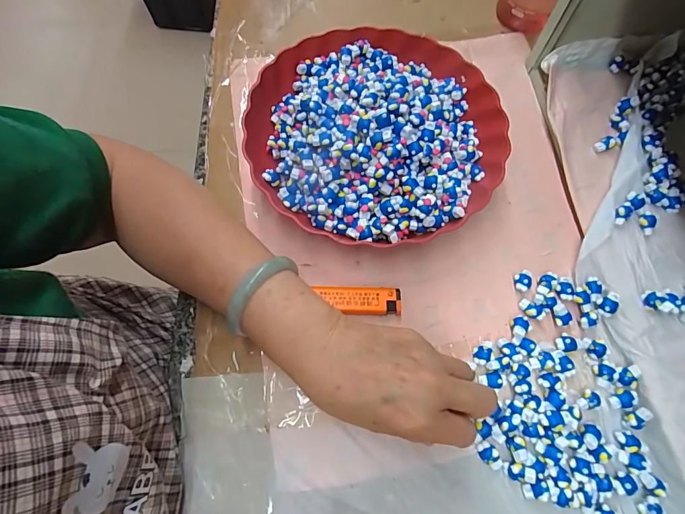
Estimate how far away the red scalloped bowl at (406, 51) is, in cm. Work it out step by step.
Edges: (242, 143), (511, 143)
Physical span ≈ 26.1 cm
Span in the image = 511 - 242 = 269 px
Focal length ≈ 380 px
Depth = focal length × physical span / span in the image = 380 × 26.1 / 269 = 36.9 cm
